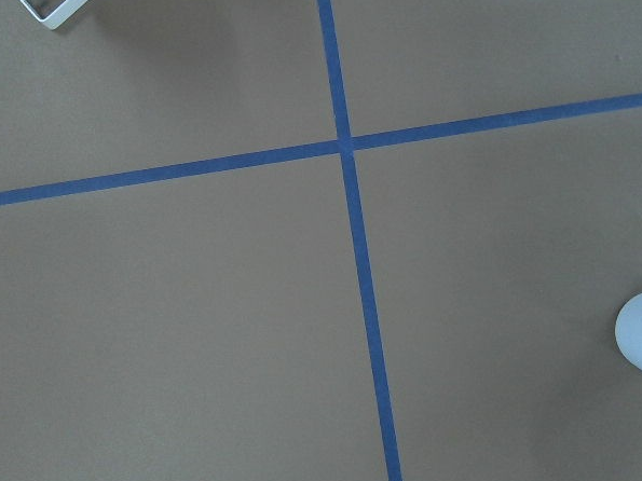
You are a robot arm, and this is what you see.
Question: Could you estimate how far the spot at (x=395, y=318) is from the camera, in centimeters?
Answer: 36.8 cm

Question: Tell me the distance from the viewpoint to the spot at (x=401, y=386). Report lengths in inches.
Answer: 14.5 in

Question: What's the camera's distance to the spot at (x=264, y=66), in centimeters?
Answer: 37.2 cm

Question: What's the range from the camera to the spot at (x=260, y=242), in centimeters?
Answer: 37.1 cm

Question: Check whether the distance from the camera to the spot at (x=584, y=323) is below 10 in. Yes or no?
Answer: no

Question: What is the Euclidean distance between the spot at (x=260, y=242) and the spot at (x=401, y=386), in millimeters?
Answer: 149 mm

